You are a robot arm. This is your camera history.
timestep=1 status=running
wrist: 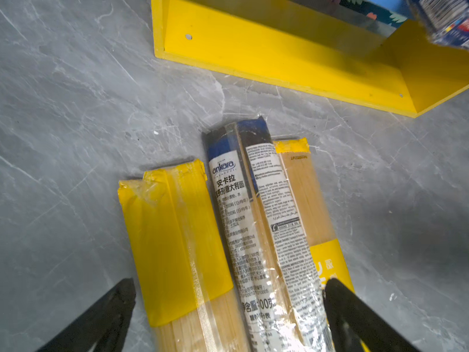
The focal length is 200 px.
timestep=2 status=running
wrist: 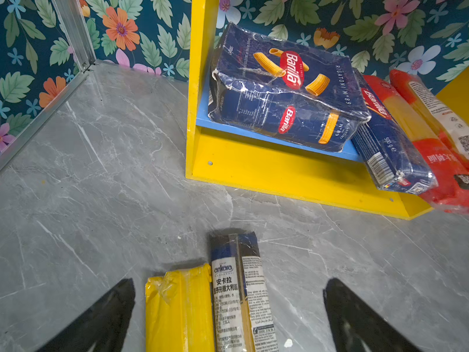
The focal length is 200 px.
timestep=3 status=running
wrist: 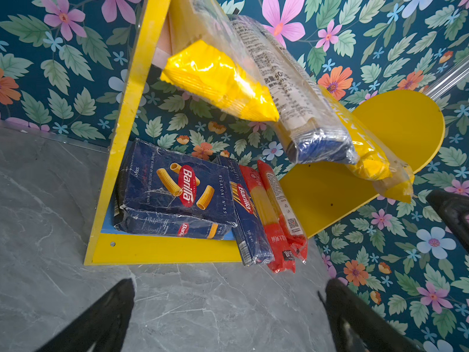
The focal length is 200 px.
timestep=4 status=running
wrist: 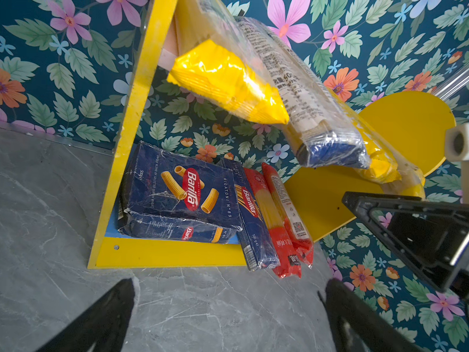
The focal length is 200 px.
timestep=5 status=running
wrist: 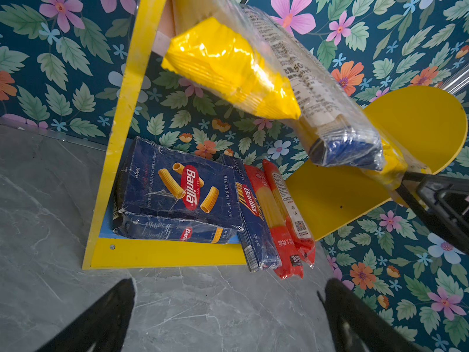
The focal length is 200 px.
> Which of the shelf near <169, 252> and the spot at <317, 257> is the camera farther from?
the spot at <317, 257>
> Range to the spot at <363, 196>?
roughly 45.1 cm
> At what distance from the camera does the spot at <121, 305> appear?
roughly 7.8 cm
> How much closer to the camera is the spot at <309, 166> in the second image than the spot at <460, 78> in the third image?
17.5 cm
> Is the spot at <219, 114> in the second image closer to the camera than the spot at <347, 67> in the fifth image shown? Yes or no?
yes
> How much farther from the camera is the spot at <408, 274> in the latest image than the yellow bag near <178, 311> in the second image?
40.2 cm
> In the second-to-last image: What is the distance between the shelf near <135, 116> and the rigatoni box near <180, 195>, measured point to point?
roughly 18.3 cm
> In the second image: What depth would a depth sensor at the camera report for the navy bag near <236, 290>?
roughly 26.8 cm
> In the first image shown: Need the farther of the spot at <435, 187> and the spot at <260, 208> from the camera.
the spot at <435, 187>
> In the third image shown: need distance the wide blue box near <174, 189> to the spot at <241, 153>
roughly 41.7 cm
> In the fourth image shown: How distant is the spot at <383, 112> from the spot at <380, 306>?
roughly 64.3 cm
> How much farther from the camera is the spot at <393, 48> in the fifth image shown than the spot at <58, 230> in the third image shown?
13.9 cm
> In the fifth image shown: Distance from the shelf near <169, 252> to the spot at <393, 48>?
roughly 74.4 cm
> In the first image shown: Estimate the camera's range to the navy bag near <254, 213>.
roughly 20.0 cm
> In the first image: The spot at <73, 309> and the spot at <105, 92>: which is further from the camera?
the spot at <105, 92>
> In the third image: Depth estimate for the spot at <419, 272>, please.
roughly 63.1 cm
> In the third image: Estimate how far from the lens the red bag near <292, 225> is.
roughly 50.1 cm
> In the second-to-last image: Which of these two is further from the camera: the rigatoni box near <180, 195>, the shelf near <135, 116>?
the rigatoni box
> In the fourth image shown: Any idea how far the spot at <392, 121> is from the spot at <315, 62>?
roughly 22.9 cm
